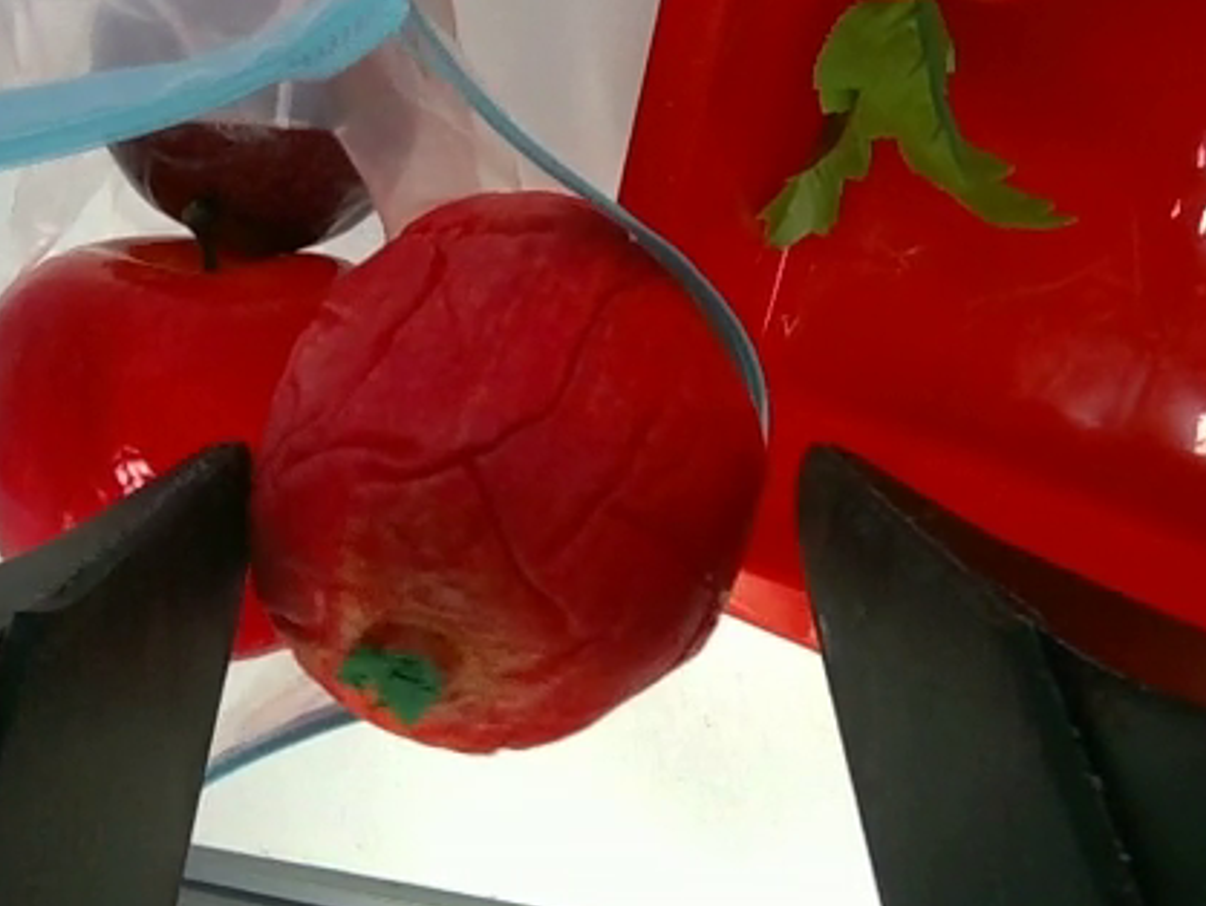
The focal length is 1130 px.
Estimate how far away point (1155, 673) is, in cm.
7.6
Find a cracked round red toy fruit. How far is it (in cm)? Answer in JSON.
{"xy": [512, 451], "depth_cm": 11.9}
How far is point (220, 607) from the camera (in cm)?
13.4
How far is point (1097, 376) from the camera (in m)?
0.259
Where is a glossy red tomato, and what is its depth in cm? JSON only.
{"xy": [122, 359], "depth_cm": 15.9}
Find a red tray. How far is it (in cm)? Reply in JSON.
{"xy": [1178, 393], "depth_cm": 25.3}
